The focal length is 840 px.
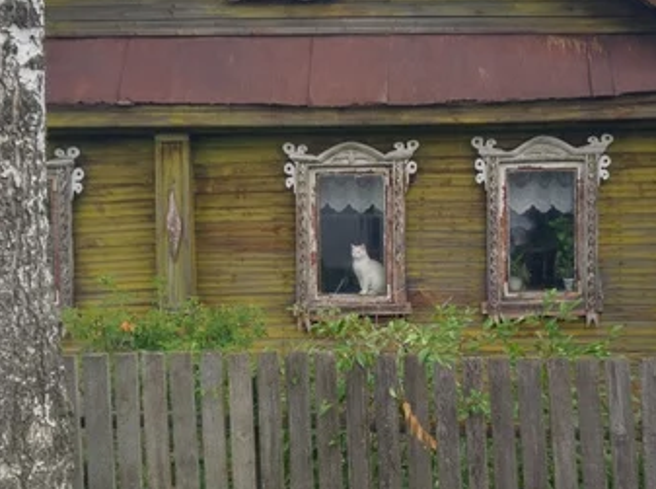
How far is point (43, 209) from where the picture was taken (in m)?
3.76

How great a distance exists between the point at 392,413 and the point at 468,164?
3324 millimetres

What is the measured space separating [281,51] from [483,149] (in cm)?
185

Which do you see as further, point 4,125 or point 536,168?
point 536,168

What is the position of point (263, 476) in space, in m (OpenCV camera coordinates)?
(-0.31, 1.14, 4.21)

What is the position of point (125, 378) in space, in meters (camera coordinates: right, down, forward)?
(-1.00, 0.67, 4.29)

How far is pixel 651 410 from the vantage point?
3.96 metres

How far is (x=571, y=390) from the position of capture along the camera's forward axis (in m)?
4.07

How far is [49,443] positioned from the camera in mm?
3675

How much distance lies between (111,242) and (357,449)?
12.5 ft

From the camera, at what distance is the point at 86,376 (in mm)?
4310

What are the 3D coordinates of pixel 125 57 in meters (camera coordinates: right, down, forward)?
(-1.64, -1.53, 6.97)

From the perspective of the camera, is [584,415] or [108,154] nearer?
[584,415]

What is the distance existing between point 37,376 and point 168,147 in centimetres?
352

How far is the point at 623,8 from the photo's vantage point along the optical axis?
22.1 ft

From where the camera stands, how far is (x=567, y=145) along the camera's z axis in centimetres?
682

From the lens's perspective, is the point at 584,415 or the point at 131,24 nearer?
the point at 584,415

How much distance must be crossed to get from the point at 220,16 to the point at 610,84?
3238 millimetres

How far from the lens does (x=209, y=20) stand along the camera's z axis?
7.09 metres

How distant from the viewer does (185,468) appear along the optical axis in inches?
167

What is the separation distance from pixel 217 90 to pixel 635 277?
3.76 m
